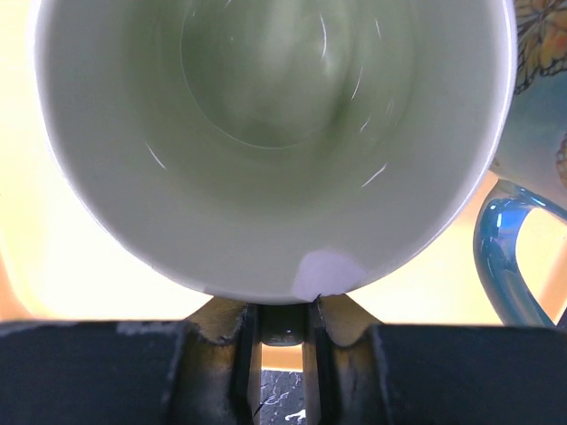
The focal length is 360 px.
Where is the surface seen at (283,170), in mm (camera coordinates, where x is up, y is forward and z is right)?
(16, 137, 0)

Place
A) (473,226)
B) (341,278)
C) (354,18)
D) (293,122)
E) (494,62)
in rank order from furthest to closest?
(473,226) > (293,122) > (354,18) > (341,278) > (494,62)

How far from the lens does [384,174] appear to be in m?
0.101

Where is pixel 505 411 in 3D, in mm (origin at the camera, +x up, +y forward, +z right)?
(-17, 29, 19)

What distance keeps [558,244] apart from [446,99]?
14.5 centimetres

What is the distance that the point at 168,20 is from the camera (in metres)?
0.109

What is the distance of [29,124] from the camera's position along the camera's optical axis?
0.158 meters

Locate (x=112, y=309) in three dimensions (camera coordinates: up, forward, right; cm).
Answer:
(-5.6, 20.4, -9.8)

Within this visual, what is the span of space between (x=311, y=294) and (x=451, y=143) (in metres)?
0.050

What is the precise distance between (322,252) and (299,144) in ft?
0.219

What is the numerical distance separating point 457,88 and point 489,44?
12 millimetres

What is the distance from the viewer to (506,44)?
6.8 centimetres

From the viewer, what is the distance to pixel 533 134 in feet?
0.278

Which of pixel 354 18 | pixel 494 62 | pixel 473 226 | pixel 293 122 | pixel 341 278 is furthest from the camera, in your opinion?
pixel 473 226

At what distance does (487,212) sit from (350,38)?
88 millimetres

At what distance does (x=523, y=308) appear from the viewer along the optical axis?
124 mm

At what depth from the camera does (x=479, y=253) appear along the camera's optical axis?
0.144 meters

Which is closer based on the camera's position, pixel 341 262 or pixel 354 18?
pixel 341 262

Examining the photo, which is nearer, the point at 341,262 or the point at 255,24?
the point at 341,262

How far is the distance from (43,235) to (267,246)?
147 mm

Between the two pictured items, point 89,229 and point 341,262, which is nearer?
point 341,262

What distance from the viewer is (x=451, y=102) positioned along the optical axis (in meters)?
0.082

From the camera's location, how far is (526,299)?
12.8 cm
